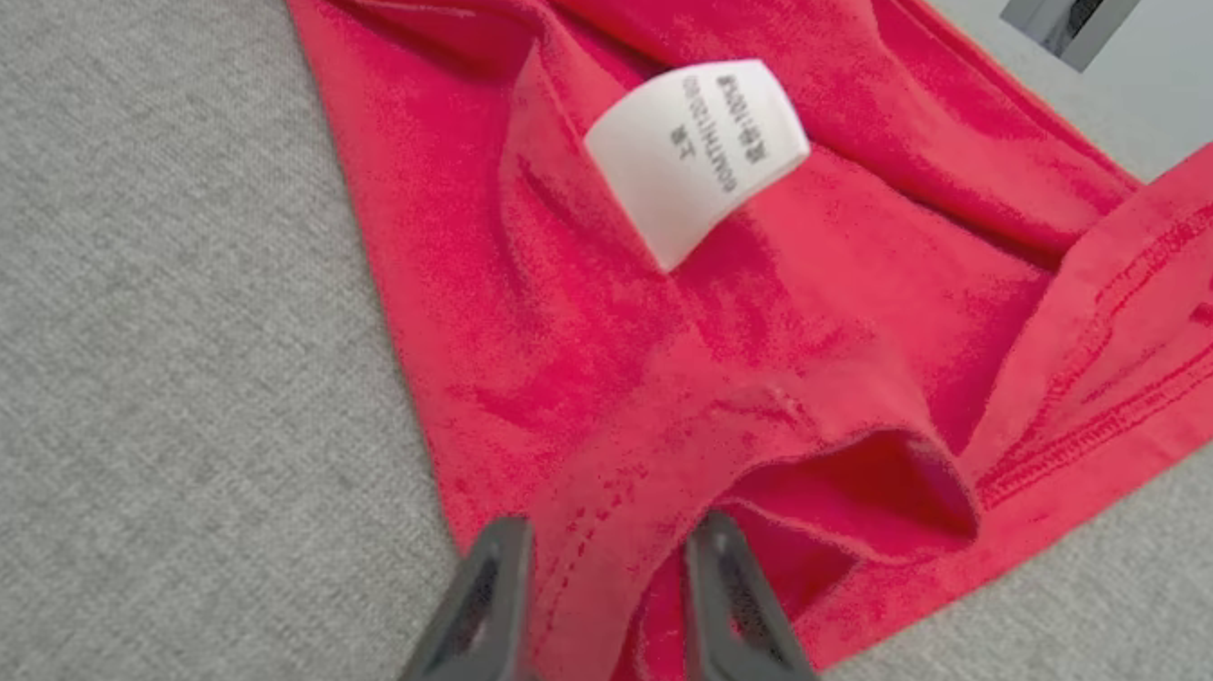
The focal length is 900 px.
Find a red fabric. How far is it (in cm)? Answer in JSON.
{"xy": [974, 321], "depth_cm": 17.3}
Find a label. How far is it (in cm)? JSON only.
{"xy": [693, 146], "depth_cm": 12.9}
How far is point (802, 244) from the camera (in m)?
0.17
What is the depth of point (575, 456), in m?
0.12
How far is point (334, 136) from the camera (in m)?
0.16
